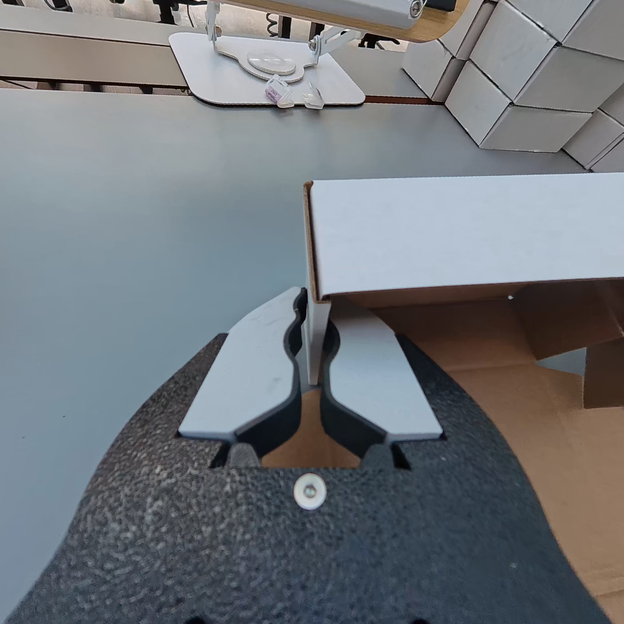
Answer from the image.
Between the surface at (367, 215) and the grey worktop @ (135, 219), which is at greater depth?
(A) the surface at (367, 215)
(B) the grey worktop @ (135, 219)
(B) the grey worktop @ (135, 219)
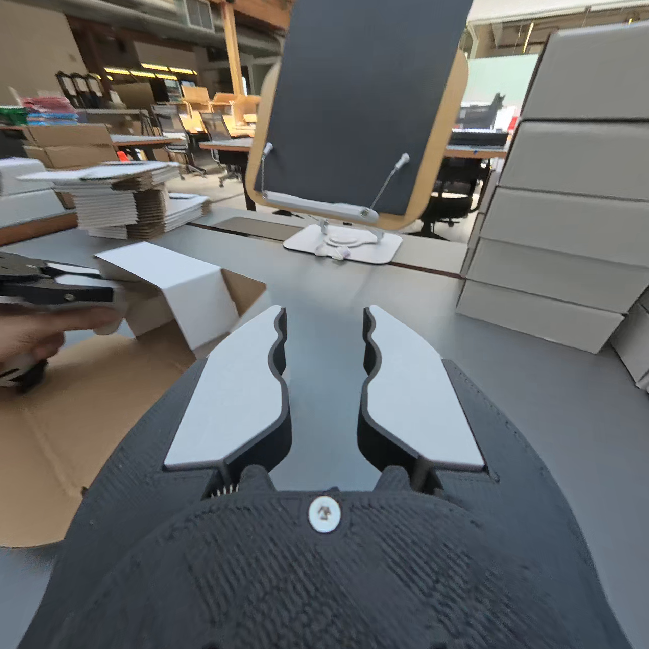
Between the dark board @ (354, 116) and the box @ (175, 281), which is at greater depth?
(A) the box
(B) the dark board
(B) the dark board
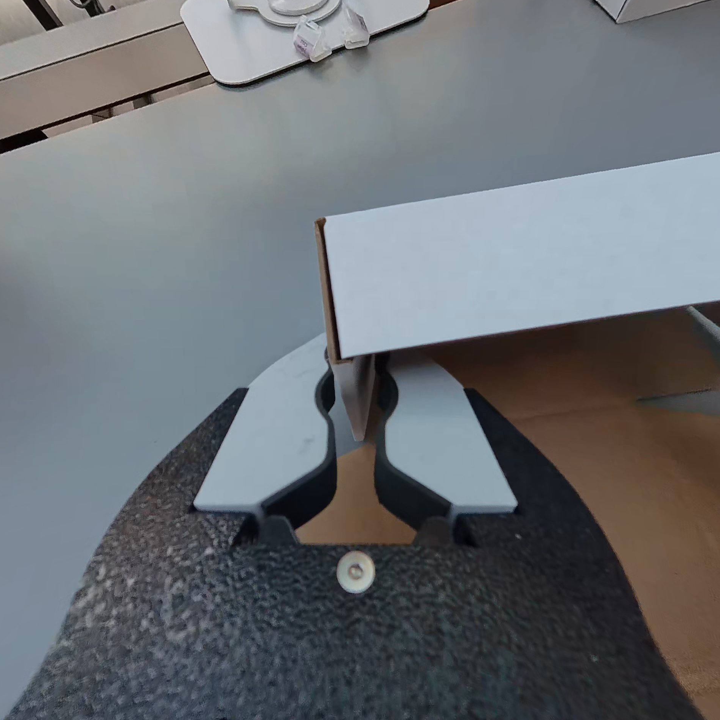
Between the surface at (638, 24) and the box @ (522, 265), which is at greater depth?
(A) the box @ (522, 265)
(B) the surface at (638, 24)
(B) the surface at (638, 24)
